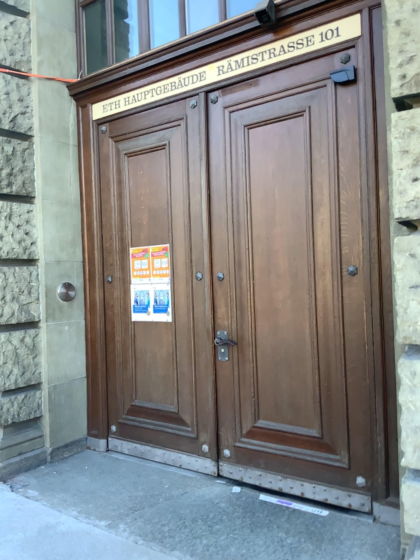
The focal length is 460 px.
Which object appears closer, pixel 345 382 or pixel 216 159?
pixel 345 382

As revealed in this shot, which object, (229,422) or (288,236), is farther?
(229,422)

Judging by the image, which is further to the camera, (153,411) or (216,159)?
(153,411)

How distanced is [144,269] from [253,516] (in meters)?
1.92

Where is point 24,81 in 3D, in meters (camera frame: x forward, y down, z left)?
(3.70, -1.54, 1.48)

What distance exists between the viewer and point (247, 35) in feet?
10.2

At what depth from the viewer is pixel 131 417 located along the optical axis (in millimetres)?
3771

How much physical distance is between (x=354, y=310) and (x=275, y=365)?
0.65 m

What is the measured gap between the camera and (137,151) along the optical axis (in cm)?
375

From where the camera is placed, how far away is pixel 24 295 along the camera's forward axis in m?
3.69

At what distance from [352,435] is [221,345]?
1.04 meters

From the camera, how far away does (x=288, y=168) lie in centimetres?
301

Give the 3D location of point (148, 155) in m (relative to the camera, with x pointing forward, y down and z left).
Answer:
(3.68, -0.94, 0.48)

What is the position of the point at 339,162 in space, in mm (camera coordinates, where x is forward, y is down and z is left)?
(2828, -683, -793)

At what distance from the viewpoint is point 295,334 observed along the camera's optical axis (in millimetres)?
2998

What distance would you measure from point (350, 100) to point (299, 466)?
7.54 ft

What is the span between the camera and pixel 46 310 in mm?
3764

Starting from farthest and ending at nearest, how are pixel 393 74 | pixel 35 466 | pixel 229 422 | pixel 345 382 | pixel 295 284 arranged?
pixel 35 466
pixel 229 422
pixel 295 284
pixel 345 382
pixel 393 74

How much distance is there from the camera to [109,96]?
12.7 ft

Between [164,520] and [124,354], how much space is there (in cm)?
142

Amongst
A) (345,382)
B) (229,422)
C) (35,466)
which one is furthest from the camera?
(35,466)

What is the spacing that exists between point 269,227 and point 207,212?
0.51m

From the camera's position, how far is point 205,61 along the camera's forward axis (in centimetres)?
332
